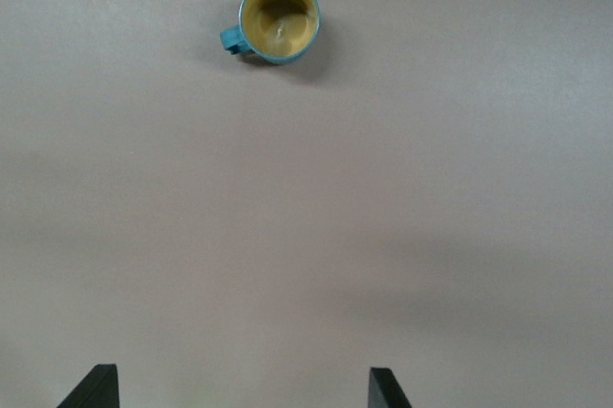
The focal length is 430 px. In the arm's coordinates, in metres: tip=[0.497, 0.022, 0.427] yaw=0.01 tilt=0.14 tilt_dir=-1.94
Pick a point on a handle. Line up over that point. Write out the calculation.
Handle: at (234, 44)
Spot straight below the gripper: (280, 189)
Error right in the image ≈ -0.045 m
Error up in the image ≈ 0.173 m
Image right, in the arm's axes = (cos(yaw), sin(yaw)) = (cos(0.01), sin(0.01)) = (1.000, 0.010)
Image up, in the arm's axes = (-sin(yaw), cos(yaw)) = (-0.010, 1.000)
Move = error right * image right + error up * image up = -0.045 * (1.000, 0.010) + 0.173 * (-0.010, 1.000) = (-0.047, 0.173) m
Goal = tip + move = (0.497, 0.022) + (-0.047, 0.173) = (0.450, 0.195) m
Length of the move = sqrt((-0.047)^2 + 0.173^2) = 0.179 m
Lined up to begin with (within 0.02 m)? 0.179 >= 0.02, so no
